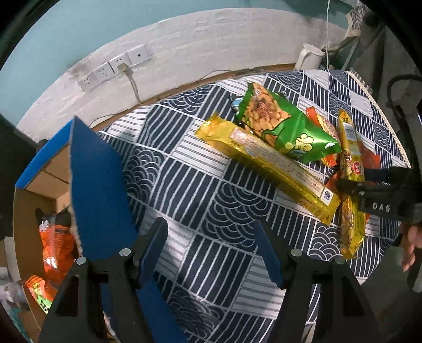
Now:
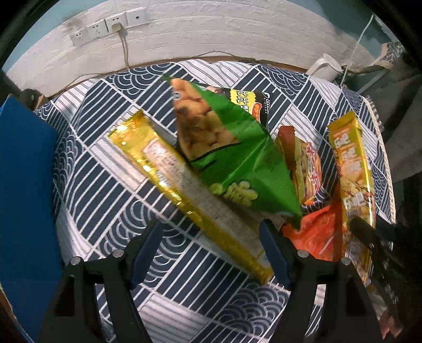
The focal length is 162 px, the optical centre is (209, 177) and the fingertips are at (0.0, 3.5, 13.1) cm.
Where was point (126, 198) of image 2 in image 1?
[216, 183]
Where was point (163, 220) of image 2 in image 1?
[248, 192]
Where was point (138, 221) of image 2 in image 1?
[230, 198]
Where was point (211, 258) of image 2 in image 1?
[288, 212]
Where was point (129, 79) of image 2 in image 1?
[183, 101]
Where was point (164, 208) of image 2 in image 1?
[247, 183]
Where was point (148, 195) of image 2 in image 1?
[232, 176]
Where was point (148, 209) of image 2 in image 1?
[235, 187]
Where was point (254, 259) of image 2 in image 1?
[317, 200]
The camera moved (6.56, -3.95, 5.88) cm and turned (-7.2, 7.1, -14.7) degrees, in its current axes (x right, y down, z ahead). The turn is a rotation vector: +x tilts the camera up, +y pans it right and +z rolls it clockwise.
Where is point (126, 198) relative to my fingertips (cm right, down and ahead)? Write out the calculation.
Same point in image 1: (216, 183)
Lens distortion: too large to triangulate
Depth by eye ≈ 14.2 cm
Right of the camera ≈ -8.1 cm
Down from the camera ≈ 2.0 cm
Offset = (right, down, depth) - fingertips = (-8.1, 2.0, 14.2) - (0.0, 3.5, 13.1) = (-8.1, -1.5, 1.1) cm
If I closed now, would that point be between the fingertips? no
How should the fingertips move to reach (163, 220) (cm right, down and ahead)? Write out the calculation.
Same point in image 1: (248, 192)
Lens distortion: small
Corrected for the turn = (248, 192) rotated by (7.2, -7.1, 14.7) degrees = (225, 178)
Disparity in x = 225 - 163 = 62 px
Pixels from centre = 225 - 209 = 16 px
Depth = (focal length × move right - pixels from centre × move ahead) / disparity = (162 × 6.56 - 16 × 5.88) / 62 = (1062.72 - 94.08) / 62 = 968.64 / 62 = 15.6 cm
Right of the camera ≈ -4.7 cm
Down from the camera ≈ 4.3 cm
Offset = (right, down, depth) - fingertips = (-4.7, 4.3, 15.6) - (0.0, 3.5, 13.1) = (-4.7, 0.8, 2.5) cm
If I closed now, would that point be between the fingertips? no
